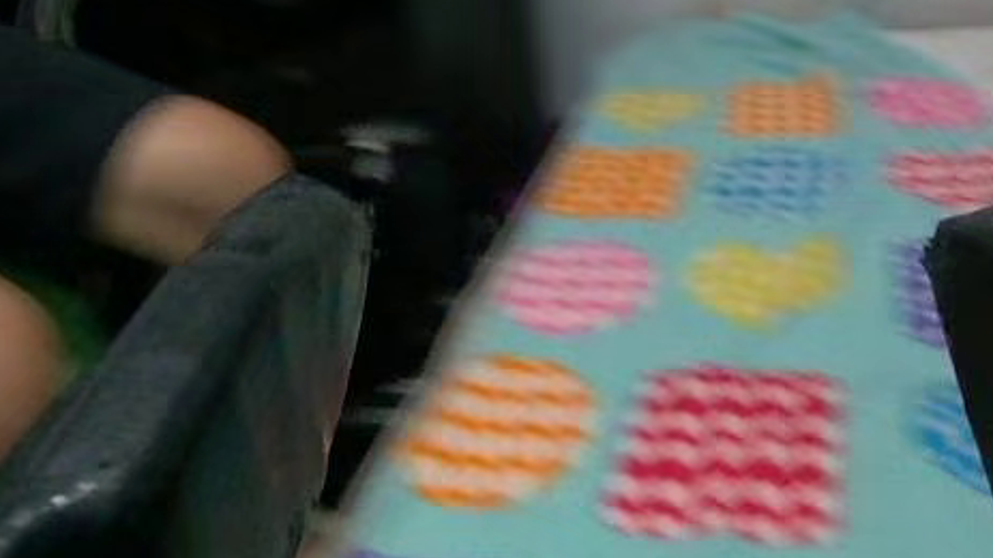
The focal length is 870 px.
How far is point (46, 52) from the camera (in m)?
0.769
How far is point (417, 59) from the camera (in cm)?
92.9
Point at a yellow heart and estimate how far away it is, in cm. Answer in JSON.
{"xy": [753, 284], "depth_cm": 67.4}
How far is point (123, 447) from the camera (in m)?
0.056
